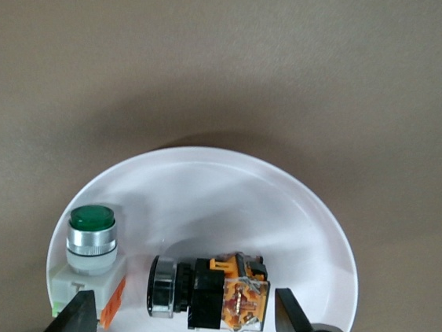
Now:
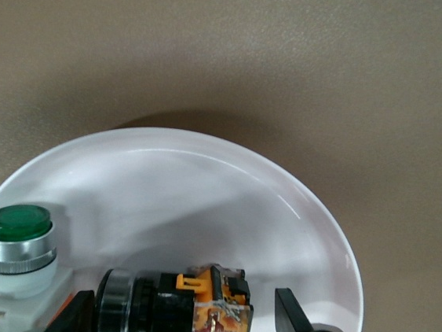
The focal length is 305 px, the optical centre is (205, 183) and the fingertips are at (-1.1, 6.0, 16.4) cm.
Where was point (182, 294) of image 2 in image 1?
[214, 273]
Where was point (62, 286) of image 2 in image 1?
[120, 268]
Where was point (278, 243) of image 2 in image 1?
[288, 234]
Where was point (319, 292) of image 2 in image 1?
[320, 267]
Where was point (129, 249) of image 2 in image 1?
[172, 239]
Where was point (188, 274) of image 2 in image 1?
[218, 259]
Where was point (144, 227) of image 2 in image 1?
[183, 222]
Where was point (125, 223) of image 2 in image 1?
[168, 219]
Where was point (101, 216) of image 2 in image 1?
[150, 214]
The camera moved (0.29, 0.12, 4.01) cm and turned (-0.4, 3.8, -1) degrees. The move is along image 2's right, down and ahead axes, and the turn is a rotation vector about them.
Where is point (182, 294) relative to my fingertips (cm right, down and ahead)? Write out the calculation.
Same point in image 1: (214, 273)
Lens distortion: small
With the camera's turn undone = (214, 273) rotated by (0.4, -3.8, 1) degrees = (192, 271)
Parallax in y = 271 - 294 = -23 px
Pixels from centre = 271 - 183 = 88 px
Depth = (focal length * move down - pixels from centre * move ahead) / parallax = (305 * 0.12 - 88 * 4.01) / (-23) = (36.6 - 352.88) / (-23) = -316.28 / (-23) = 13.8 cm
Right of the camera = (x - centre x) * depth / focal length = (182 - 205) * 13.8 / 305 = -1.0 cm
Down from the camera = (y - centre y) * depth / focal length = (294 - 183) * 13.8 / 305 = 5.0 cm
Offset = (right, down, depth) - fingertips = (-1.0, 5.0, 13.8) - (-1.1, 6.0, 16.4) = (0.1, -1.0, -2.6) cm
Between the fingers? maybe
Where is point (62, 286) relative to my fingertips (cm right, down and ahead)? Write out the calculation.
Same point in image 1: (120, 268)
Lens distortion: small
With the camera's turn undone = (120, 268) rotated by (0.4, -3.8, 1) degrees = (96, 266)
Parallax in x = 96 - 62 = 34 px
Pixels from centre = 96 - 205 = -109 px
Depth = (focal length * move right - pixels from centre * move ahead) / parallax = (305 * 0.29 - (-109) * 4.01) / 34 = (88.45 - (-437.09)) / 34 = 525.54 / 34 = 15.5 cm
Right of the camera = (x - centre x) * depth / focal length = (62 - 205) * 15.5 / 305 = -7.3 cm
Down from the camera = (y - centre y) * depth / focal length = (286 - 183) * 15.5 / 305 = 5.2 cm
Offset = (right, down, depth) - fingertips = (-7.3, 5.2, 15.5) - (-1.1, 6.0, 16.4) = (-6.2, -0.8, -0.9) cm
Between the fingers? no
